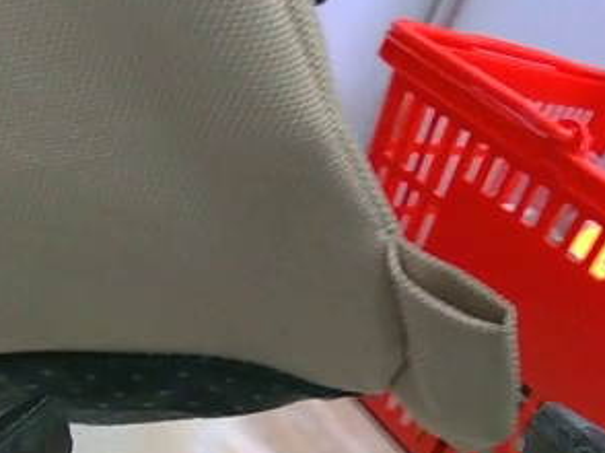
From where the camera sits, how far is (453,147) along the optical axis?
48.9 cm

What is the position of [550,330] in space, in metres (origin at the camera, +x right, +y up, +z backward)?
(0.137, -0.058, -0.443)

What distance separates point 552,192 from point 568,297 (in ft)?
0.186

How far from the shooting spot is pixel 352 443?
0.534 meters

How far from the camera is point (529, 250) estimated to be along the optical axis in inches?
17.69

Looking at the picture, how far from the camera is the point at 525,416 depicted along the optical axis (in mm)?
463

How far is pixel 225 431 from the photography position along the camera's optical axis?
0.496 meters

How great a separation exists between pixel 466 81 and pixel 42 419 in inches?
15.01

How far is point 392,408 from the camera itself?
1.798 ft

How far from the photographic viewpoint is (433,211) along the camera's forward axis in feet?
1.664

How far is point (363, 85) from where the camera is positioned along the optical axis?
34.61 inches

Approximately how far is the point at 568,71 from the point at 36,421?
60.8cm

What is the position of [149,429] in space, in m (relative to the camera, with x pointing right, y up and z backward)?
(-0.092, -0.122, -0.472)

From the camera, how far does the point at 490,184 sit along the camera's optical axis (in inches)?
18.69

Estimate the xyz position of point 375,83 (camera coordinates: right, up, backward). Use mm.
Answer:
(78, 151, -888)
